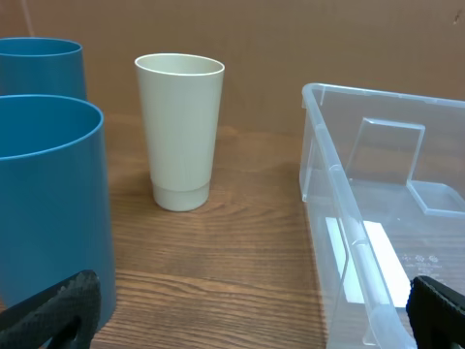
Prompt: Answer true or false: in the wrist camera view, the gripper is to the left of the blue cup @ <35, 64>. Answer in JSON.
Response: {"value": "false"}

Prompt: Does a rightward nudge carry the container @ <424, 165> away from the centre or toward the centre of the image? Answer in JSON.
Response: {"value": "away from the centre"}

